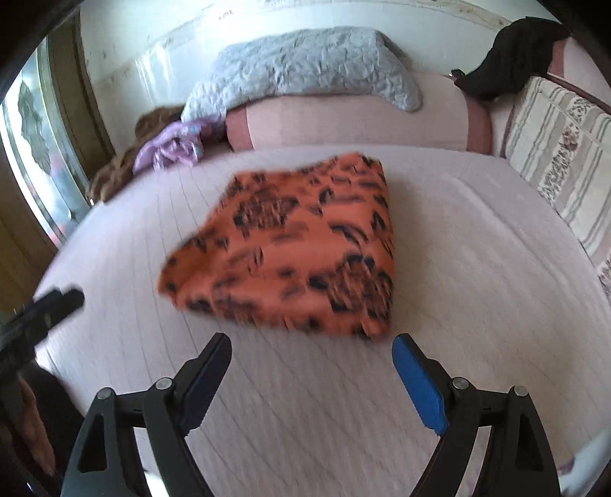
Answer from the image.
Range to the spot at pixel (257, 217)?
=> 28 cm
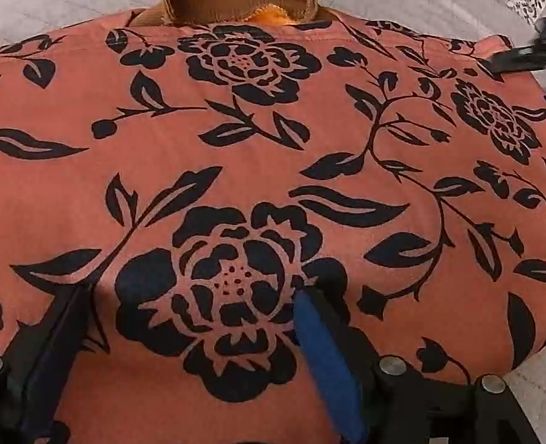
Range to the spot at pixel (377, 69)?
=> 21 cm
